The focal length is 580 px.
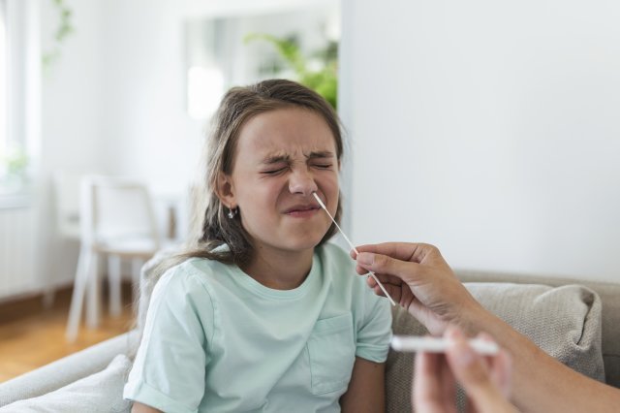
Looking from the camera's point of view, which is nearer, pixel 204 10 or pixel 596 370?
pixel 596 370

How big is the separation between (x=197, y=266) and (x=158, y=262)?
239 millimetres

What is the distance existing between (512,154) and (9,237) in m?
3.15

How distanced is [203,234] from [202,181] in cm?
10

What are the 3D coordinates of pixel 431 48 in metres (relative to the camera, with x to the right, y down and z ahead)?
(0.30, -0.39, 1.42)

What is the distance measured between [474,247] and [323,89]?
134 centimetres

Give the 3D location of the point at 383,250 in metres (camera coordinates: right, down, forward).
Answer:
(0.13, 0.08, 1.00)

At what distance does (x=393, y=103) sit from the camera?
1476 millimetres

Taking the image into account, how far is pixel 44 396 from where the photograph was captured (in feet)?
3.06

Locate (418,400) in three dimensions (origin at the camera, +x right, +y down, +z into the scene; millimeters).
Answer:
(92, 165, 490)

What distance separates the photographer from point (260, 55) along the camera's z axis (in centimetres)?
388

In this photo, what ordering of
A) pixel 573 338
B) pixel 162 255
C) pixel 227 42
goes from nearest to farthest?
1. pixel 573 338
2. pixel 162 255
3. pixel 227 42

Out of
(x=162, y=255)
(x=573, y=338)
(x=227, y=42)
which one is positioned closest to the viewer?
(x=573, y=338)

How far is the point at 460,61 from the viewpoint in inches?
54.6

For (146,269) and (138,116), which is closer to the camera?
(146,269)

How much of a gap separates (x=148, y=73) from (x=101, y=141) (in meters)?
0.62

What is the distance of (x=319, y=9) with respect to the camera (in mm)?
3723

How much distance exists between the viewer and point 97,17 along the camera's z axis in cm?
413

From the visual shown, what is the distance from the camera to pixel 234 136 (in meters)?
1.02

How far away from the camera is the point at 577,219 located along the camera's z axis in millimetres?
1302

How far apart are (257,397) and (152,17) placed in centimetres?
374

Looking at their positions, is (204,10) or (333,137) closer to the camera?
(333,137)

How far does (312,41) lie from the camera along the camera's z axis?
3.74m
